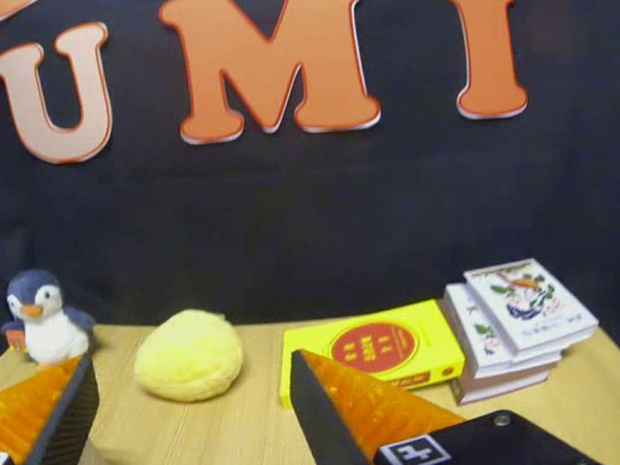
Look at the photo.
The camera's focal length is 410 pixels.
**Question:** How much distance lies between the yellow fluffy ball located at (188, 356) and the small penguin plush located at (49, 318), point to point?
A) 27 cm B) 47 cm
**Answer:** A)

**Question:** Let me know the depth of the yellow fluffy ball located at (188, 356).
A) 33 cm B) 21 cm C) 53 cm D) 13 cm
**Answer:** C)

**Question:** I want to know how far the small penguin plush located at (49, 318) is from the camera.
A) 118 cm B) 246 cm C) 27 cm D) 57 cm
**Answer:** D)

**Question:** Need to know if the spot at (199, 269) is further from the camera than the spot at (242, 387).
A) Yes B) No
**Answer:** A)

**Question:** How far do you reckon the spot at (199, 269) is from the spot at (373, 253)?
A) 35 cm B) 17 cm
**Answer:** A)

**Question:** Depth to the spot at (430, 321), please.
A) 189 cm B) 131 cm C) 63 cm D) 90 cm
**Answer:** C)

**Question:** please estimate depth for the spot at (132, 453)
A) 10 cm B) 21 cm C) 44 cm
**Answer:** C)

